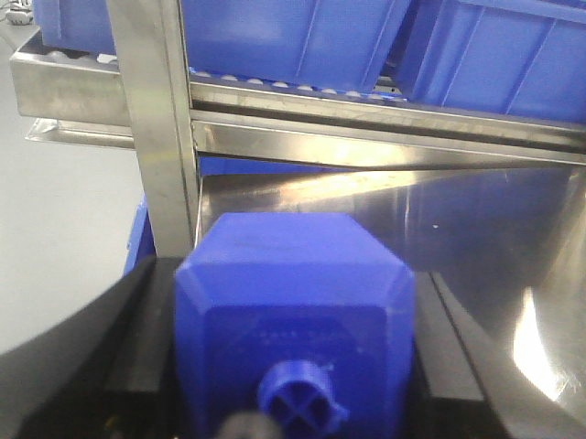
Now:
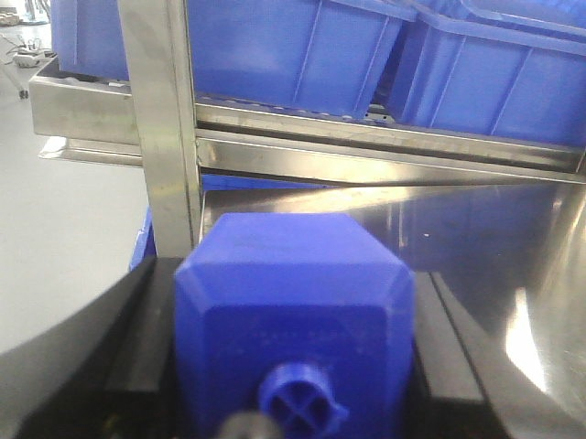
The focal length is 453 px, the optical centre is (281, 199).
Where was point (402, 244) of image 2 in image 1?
[408, 234]
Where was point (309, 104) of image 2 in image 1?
[313, 79]
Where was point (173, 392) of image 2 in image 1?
on the gripper
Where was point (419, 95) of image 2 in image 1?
[431, 70]
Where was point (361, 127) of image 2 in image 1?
[368, 107]
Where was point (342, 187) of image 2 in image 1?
[348, 172]
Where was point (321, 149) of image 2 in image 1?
[325, 131]
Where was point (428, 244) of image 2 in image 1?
[435, 235]
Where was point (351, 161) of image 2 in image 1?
[356, 143]
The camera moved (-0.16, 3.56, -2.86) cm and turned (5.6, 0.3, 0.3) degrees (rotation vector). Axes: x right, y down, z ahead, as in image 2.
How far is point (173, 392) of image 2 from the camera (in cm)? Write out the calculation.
Match in image 1: it moves with the camera, so can't triangulate
Depth by eye ≈ 8.0 cm
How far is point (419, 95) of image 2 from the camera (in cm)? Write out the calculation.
Match in image 1: (431, 70)
Lens distortion: small
With the camera's turn undone = (431, 70) rotated by (-5.6, -0.3, -0.3) degrees = (424, 116)
Shift in y = 116 - 95 = 21 px
Pixels from centre = 116 - 199 = -83 px
Depth = (focal length × move down - pixels from centre × move ahead) / shift = (453 × 3.56 - (-83) × (-2.86)) / 21 = (1612.68 - 237.38) / 21 = 1375.3 / 21 = 65.5 cm
